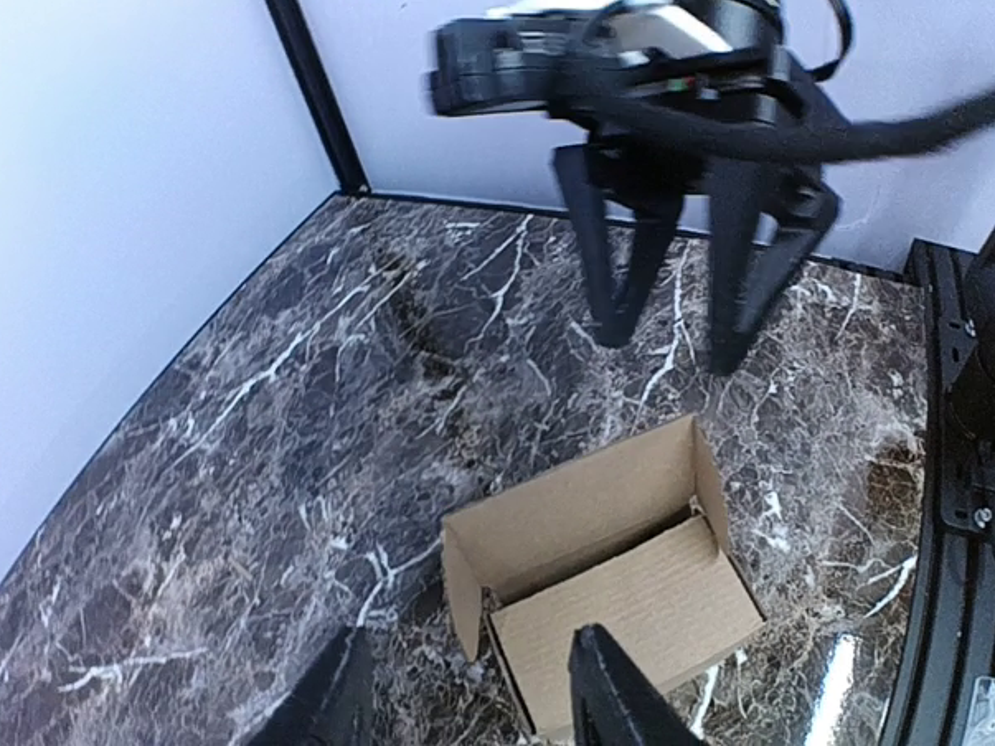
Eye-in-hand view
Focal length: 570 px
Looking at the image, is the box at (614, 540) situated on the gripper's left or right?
Right
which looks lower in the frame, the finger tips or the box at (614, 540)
The finger tips
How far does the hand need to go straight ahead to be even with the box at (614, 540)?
119 millimetres
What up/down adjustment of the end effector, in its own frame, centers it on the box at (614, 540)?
Down: 85 millimetres
